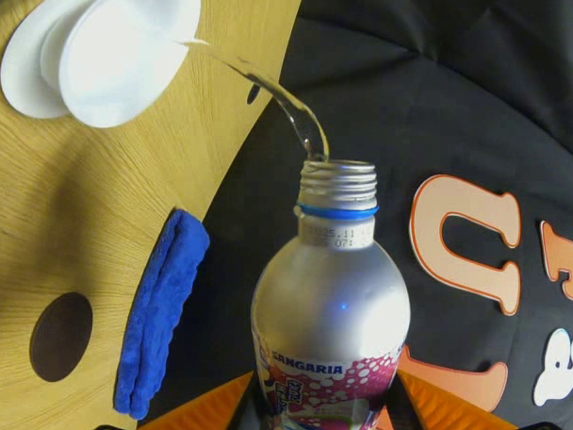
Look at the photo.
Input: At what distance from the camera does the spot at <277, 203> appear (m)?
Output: 0.561 m
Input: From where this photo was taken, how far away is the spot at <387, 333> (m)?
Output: 0.087 m
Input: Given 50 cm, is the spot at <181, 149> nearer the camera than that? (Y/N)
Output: Y
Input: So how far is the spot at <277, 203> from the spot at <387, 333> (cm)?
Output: 48.2 cm
